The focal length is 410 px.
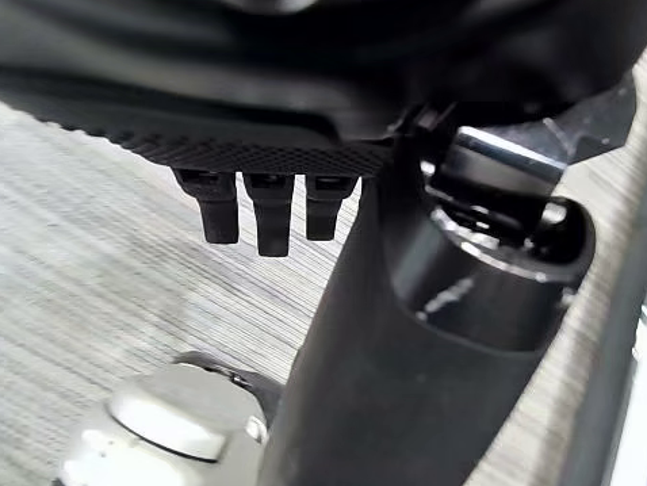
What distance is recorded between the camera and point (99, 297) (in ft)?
1.722

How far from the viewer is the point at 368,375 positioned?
0.072m

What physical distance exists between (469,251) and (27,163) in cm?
64.2

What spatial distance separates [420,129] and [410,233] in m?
0.016

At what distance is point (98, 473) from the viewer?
195 mm

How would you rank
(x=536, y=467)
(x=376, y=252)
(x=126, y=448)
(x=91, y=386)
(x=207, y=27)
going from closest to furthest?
(x=207, y=27) → (x=376, y=252) → (x=126, y=448) → (x=91, y=386) → (x=536, y=467)

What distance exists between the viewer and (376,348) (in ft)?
0.227

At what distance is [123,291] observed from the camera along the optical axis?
1.749 ft

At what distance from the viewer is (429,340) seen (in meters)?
0.063

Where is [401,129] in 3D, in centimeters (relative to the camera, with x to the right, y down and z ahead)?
(1.2, -1.7, 6.3)

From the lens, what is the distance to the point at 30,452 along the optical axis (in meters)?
0.469

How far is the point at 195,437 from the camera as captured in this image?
0.681 feet

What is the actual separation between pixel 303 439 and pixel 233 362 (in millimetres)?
490

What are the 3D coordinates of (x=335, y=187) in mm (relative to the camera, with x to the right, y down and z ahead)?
(4, -17, 129)

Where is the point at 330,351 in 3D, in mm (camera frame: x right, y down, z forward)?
(1, 21, 79)

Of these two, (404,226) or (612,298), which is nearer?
(404,226)

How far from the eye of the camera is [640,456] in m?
0.506

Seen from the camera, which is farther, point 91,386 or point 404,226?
point 91,386

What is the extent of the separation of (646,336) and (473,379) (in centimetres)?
67.2

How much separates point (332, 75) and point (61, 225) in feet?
1.949

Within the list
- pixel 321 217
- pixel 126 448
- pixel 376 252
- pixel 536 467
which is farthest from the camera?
pixel 536 467

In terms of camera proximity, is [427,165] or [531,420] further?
[531,420]

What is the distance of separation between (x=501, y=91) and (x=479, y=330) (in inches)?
1.33
